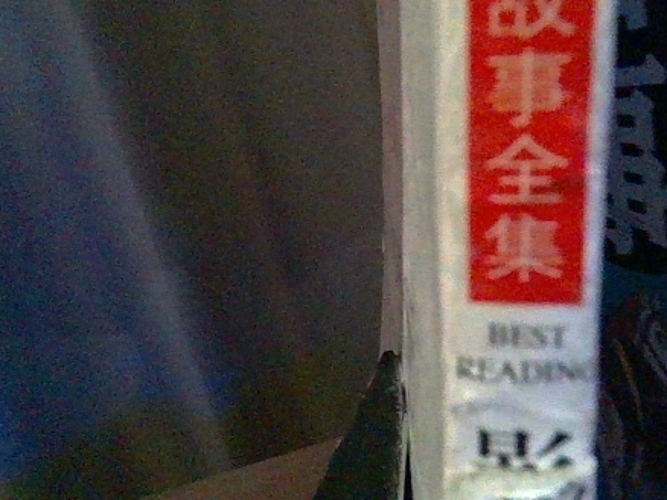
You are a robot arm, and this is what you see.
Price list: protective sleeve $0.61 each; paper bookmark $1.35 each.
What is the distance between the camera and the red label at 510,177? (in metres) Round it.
Approximately 0.06 m
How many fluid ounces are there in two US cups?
Two US cups contain 16 US fluid ounces.
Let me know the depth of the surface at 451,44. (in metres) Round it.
Approximately 0.05 m
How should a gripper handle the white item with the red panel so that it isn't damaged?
Grip it gently but firmly by its spine, keeping the cover and pages from bending or tearing.
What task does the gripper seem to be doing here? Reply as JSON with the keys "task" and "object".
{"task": "approaching or grasping", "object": "book"}
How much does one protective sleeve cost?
$0.61 each
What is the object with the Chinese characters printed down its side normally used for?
It is normally used for reading, such as enjoying the stories inside it.
